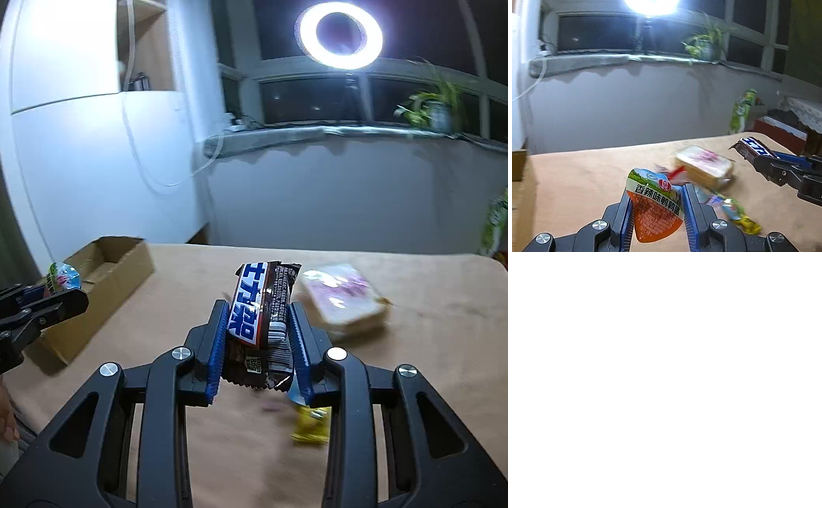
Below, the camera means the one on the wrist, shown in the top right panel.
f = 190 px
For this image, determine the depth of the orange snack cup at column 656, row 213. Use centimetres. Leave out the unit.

10.2

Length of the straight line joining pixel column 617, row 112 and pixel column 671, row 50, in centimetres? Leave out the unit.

103.1

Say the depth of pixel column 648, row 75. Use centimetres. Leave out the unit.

82.6

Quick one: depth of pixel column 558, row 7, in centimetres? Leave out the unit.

106.6

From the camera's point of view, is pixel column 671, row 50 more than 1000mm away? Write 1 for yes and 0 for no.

1

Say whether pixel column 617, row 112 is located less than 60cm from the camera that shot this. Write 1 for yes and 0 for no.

0

